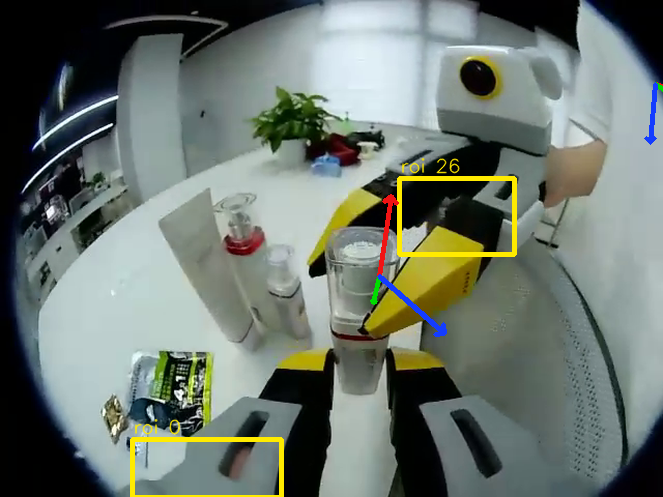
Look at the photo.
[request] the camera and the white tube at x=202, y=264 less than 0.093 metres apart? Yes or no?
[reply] no
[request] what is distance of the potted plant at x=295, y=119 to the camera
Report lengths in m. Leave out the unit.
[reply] 0.776
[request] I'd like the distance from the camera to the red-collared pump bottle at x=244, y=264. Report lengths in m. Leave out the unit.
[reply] 0.193
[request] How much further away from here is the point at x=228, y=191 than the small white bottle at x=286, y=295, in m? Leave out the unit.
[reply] 0.463
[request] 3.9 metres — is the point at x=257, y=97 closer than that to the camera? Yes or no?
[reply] yes
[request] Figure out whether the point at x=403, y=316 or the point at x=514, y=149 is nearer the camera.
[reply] point at x=403, y=316
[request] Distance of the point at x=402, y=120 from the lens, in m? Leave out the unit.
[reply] 1.854
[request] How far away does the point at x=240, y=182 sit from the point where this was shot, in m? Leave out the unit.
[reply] 0.732
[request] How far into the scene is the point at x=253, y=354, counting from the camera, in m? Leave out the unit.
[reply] 0.225
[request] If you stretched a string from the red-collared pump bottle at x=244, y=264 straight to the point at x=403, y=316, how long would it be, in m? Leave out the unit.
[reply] 0.173
